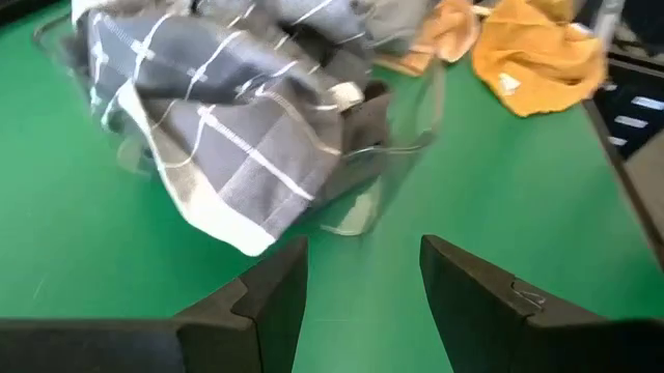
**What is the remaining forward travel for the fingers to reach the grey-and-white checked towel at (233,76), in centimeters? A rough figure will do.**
9 cm

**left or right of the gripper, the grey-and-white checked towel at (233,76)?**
Left

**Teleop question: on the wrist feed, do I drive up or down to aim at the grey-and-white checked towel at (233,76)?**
Up

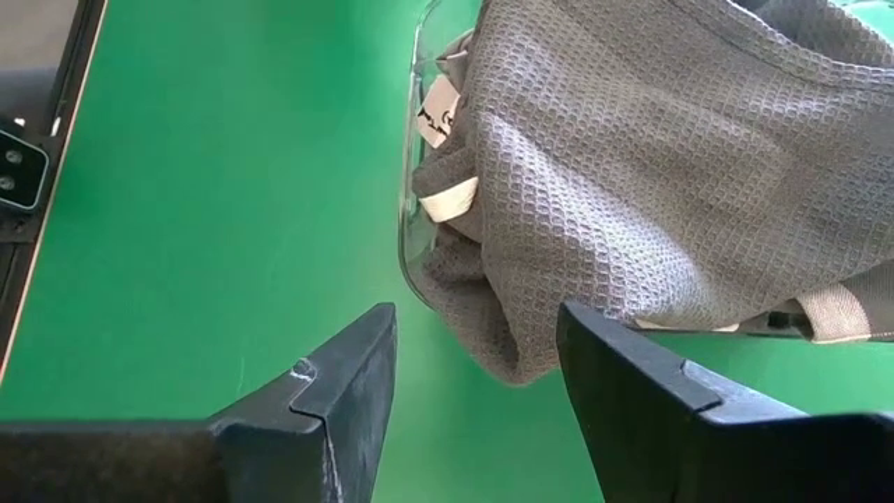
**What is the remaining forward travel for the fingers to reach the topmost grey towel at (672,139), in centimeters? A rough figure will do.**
9 cm

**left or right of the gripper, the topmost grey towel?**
Right

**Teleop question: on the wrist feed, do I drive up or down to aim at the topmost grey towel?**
Up

